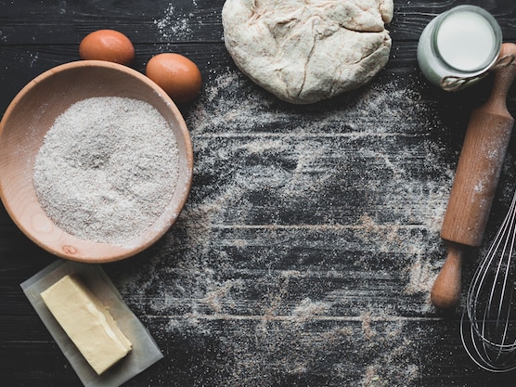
- Could a parallel gripper set to 20 mm close around the stick of butter? Answer yes or no.
= no
- From where this photo was taken, how far away is the wire whisk in mm? A rough figure will do. Digits only.
= 759
- How long is the wooden rolling pin, as best you can tell in mm? A rough figure will do. Digits only.
= 263
